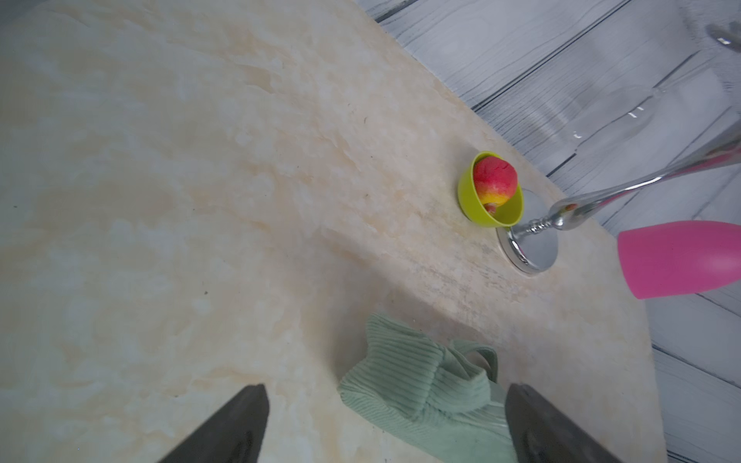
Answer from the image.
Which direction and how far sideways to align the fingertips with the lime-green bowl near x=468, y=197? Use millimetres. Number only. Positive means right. +131
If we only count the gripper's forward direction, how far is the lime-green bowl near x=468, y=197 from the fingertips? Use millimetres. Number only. 299
